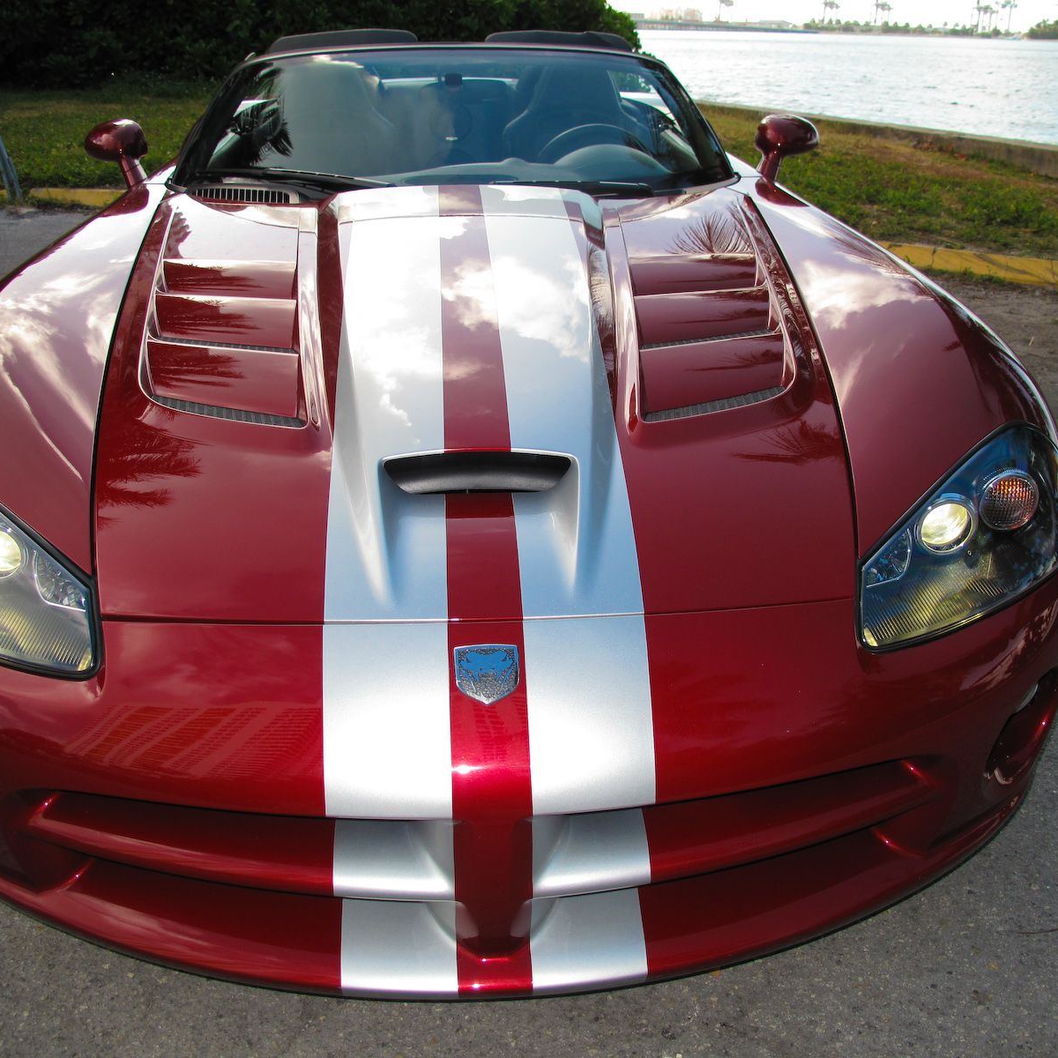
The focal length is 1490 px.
The scene depth at the front bumper is 6.9 feet.
The scene depth at the car hood is 8.1 feet.
The front grille at [428, 845] has a depth from the camera of 6.6 feet.
The straight-line distance between the red sports car at [465, 547] and the car hood at [449, 378] is 1.3 feet.
The z-distance from the camera to the red sports car at [465, 547] is 7.2 feet.
For pixel [494, 312] versus pixel [581, 579], the deeper object is pixel [494, 312].
From the lens, pixel [522, 394] is about 8.0 feet away.
The estimated depth of pixel [430, 391] from the camera is 8.0 feet.
